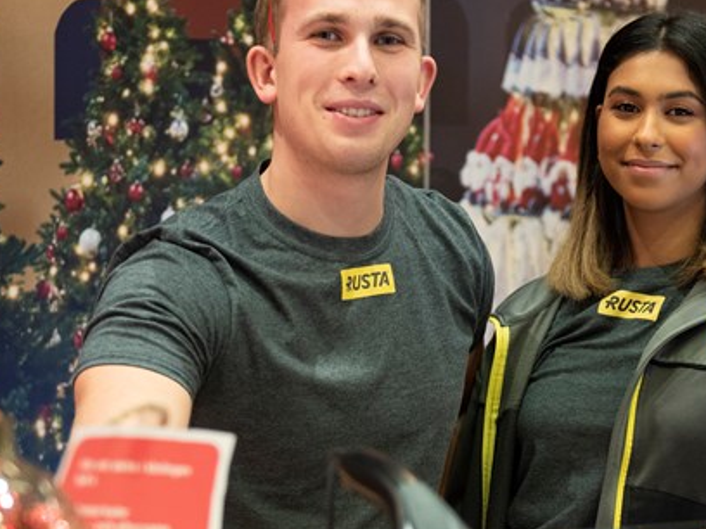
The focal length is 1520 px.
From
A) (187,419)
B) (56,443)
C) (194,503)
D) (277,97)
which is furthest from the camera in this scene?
(56,443)

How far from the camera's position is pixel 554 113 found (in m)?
4.70

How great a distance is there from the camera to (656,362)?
2.24 m

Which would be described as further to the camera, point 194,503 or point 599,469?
point 599,469

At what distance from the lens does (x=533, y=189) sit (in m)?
4.66

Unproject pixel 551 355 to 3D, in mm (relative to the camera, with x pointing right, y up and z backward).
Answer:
(306, -141, -2367)

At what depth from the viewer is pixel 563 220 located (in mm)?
4737

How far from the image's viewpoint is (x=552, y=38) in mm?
4696

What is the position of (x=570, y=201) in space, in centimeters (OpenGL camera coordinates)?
(67, 19, -473)

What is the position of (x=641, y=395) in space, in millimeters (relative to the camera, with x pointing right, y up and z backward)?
(417, -189, -2216)

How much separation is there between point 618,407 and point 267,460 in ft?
1.97

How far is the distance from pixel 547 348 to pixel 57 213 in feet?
5.15

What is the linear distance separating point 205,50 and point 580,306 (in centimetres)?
169

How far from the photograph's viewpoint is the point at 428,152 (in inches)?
173

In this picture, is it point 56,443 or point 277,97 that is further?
point 56,443

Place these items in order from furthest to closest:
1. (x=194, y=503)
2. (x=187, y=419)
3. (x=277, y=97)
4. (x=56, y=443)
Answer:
(x=56, y=443), (x=277, y=97), (x=187, y=419), (x=194, y=503)

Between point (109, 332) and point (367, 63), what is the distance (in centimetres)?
52

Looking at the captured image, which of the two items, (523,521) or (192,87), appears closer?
(523,521)

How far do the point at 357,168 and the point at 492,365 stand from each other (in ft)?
1.63

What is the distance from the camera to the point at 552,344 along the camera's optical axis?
2.38 metres

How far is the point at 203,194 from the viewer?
12.6 ft

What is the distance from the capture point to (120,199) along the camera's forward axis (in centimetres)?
368

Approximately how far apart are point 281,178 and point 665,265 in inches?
27.6
